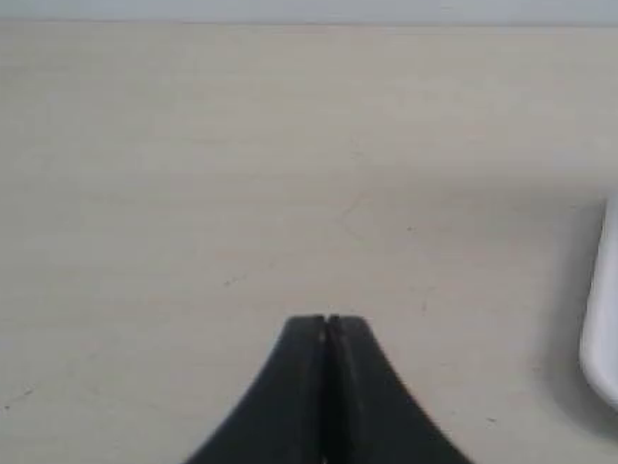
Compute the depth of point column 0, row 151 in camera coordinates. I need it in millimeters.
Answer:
Around 458 millimetres.
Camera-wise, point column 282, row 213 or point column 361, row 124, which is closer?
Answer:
Point column 282, row 213 sits closer.
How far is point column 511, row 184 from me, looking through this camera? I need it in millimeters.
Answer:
I'd say 430 millimetres.
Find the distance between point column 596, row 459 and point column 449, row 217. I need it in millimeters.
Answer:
Roughly 159 millimetres.
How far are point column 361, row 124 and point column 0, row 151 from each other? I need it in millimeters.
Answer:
Estimated: 241 millimetres.
